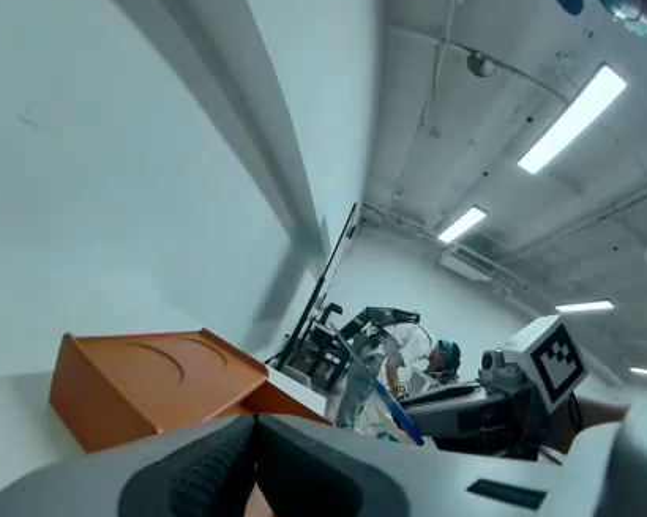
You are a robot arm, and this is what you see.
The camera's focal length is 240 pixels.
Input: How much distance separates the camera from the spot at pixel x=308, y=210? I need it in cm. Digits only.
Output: 166
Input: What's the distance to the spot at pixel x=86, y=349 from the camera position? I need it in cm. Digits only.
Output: 14
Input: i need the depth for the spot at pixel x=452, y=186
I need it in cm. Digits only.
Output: 385
